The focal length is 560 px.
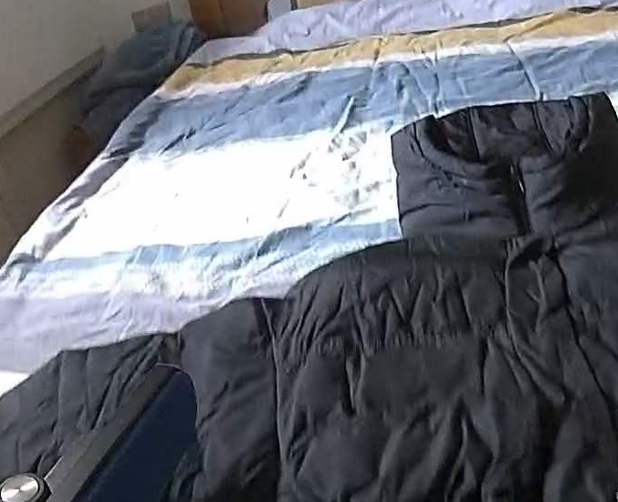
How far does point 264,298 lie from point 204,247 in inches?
8.46

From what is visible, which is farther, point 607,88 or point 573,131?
point 607,88

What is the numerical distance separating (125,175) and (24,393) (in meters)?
0.633

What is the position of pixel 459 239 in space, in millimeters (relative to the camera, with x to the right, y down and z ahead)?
(159, -12, 582)

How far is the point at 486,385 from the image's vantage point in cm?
43.3

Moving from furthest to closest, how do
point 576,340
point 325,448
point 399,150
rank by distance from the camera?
point 399,150, point 576,340, point 325,448

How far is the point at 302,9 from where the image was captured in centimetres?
159.1

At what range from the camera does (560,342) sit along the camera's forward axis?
45.0cm

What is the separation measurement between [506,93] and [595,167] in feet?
1.499

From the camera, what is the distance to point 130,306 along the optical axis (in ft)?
2.312

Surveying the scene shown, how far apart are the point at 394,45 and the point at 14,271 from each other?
1.066 meters

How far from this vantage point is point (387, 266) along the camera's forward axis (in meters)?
0.557

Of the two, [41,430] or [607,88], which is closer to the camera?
[41,430]

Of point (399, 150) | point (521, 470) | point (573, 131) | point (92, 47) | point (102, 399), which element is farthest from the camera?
point (92, 47)

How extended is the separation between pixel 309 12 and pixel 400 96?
685mm

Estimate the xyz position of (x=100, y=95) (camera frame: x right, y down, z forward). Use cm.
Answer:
(-77.1, -53.3, 188.4)

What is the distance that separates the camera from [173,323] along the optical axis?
652 mm

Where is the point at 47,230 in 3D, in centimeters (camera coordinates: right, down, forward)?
(-48.5, -2.9, 95.4)

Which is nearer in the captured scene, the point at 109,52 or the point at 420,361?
the point at 420,361

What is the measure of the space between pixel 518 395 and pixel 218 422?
0.816 ft

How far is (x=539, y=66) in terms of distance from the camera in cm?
105.5

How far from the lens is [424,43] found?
1357 mm

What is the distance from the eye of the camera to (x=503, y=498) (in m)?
0.328
